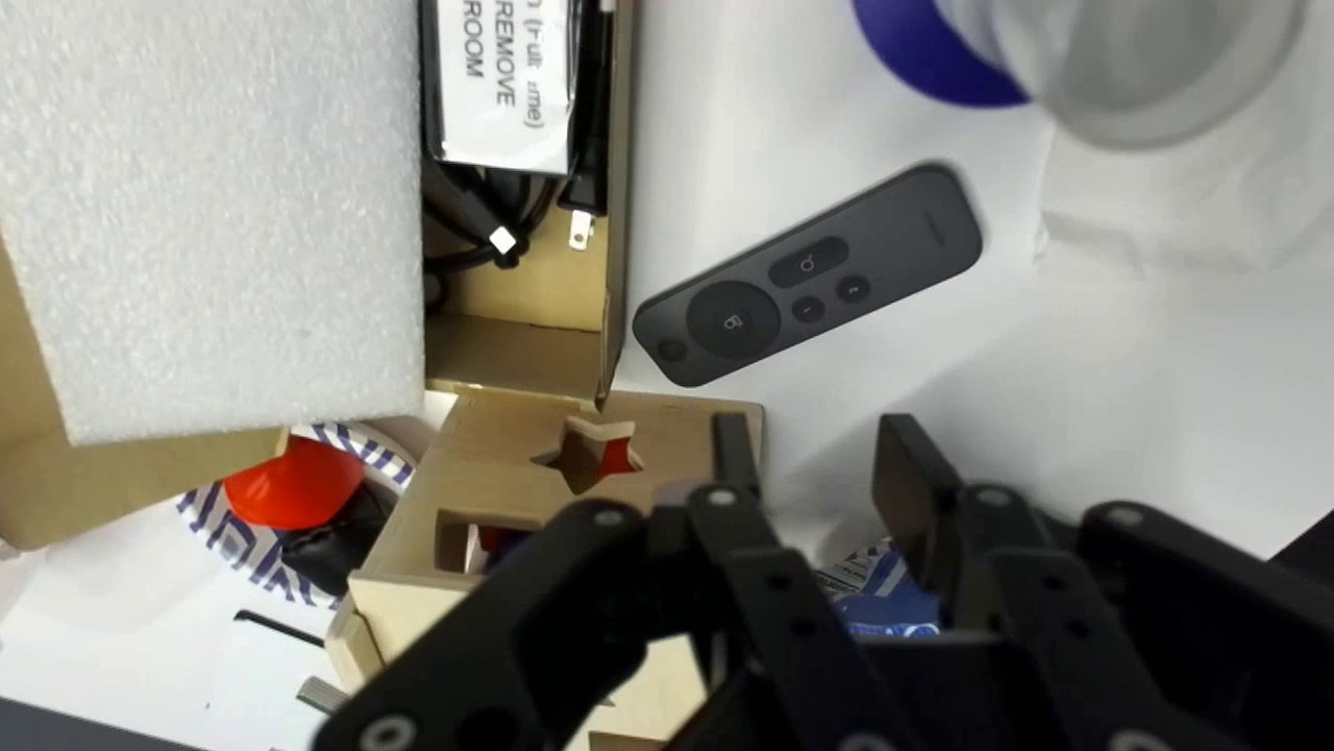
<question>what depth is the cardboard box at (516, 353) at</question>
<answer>~32.3 cm</answer>
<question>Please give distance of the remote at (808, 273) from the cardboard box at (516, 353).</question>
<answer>~12.5 cm</answer>
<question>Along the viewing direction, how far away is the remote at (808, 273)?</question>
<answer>~30.2 cm</answer>
